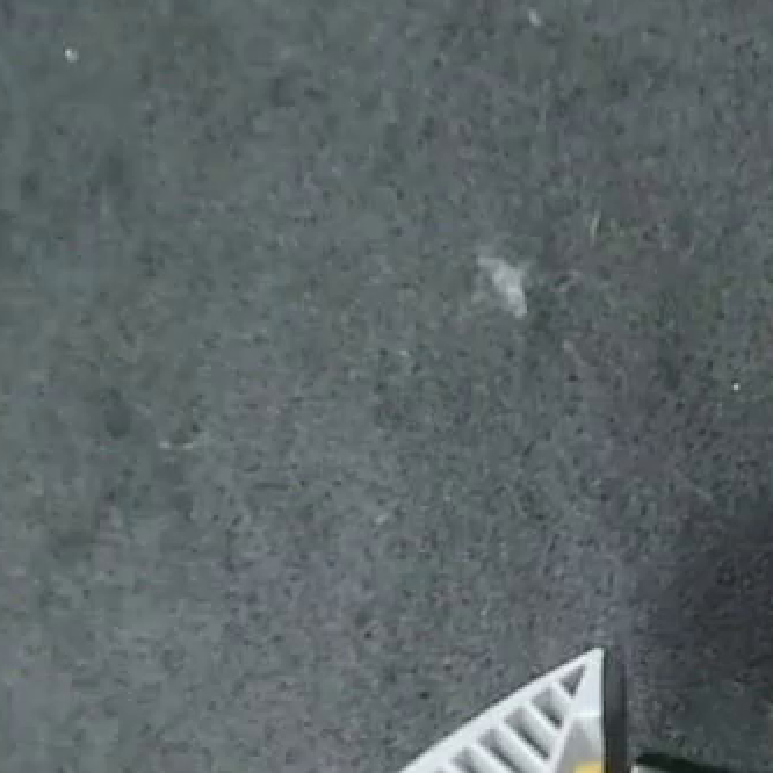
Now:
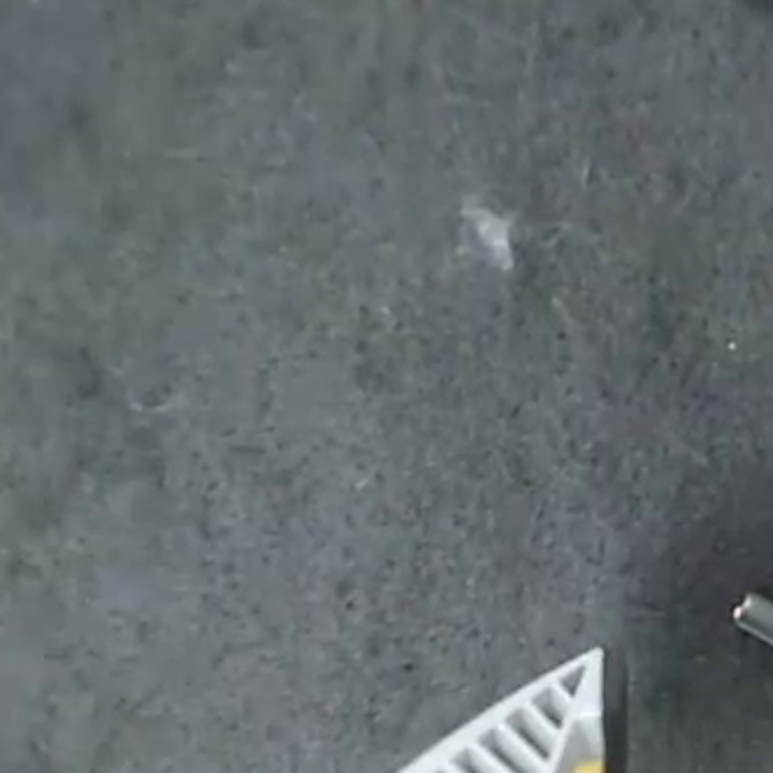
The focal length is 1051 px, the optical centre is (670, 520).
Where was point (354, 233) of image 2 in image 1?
[375, 280]
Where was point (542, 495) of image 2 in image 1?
[553, 529]
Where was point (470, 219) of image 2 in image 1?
[485, 268]
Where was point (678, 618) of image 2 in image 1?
[684, 648]
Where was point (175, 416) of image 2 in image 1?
[201, 453]
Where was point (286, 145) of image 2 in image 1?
[311, 197]
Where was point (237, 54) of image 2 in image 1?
[265, 112]
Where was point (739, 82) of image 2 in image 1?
[742, 138]
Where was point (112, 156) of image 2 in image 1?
[145, 207]
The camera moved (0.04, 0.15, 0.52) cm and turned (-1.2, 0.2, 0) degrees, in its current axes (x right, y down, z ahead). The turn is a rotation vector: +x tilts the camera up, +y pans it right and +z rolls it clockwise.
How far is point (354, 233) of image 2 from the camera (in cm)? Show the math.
In image 1: (375, 280)
Lens distortion: small
Without the rotation = (375, 280) rotated by (1.2, -0.2, 0) degrees = (370, 256)
Parallax in y = 256 − 233 = 23 px
Pixels from centre = 256 − 520 = -264 px
Depth = (focal length × move down − pixels from centre × move ahead) ÷ parallax = (1051 × 0.15 − (-264) × 0.52) ÷ 23 = (157.65 − (-137.28)) ÷ 23 = 294.93 ÷ 23 = 12.8 cm
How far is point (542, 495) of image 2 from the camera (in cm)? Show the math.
In image 1: (553, 529)
Lens distortion: small
Without the rotation = (553, 529) rotated by (1.2, -0.2, 0) degrees = (549, 507)
Parallax in y = 507 − 495 = 12 px
Pixels from centre = 507 − 520 = -13 px
Depth = (focal length × move down − pixels from centre × move ahead) ÷ parallax = (1051 × 0.15 − (-13) × 0.52) ÷ 12 = (157.65 − (-6.76)) ÷ 12 = 164.41 ÷ 12 = 13.7 cm
